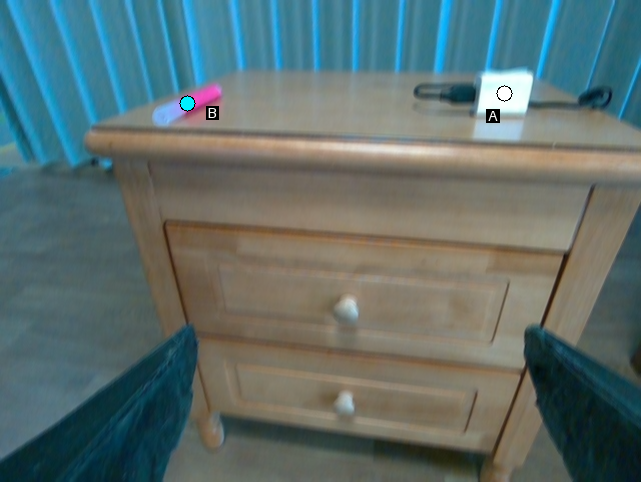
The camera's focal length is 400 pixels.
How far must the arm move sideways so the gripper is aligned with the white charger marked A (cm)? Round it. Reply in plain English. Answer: It's 16 centimetres to the right.
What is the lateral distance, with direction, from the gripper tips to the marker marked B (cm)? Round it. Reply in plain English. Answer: Around 14 centimetres to the left.
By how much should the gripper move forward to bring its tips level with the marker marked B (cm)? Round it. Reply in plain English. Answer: Around 32 centimetres forward.
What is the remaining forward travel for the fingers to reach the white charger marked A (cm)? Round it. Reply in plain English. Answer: Roughly 31 centimetres.
